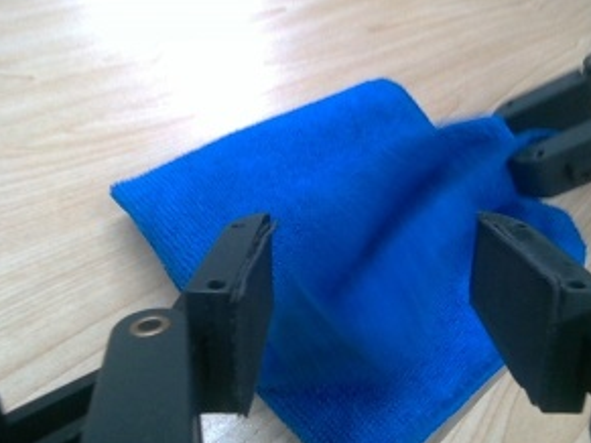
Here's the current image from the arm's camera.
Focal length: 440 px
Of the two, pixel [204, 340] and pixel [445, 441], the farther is pixel [445, 441].
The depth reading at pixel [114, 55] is 263 millimetres.
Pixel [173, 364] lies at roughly 62 millimetres from the camera.
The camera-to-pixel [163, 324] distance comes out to 71 millimetres.
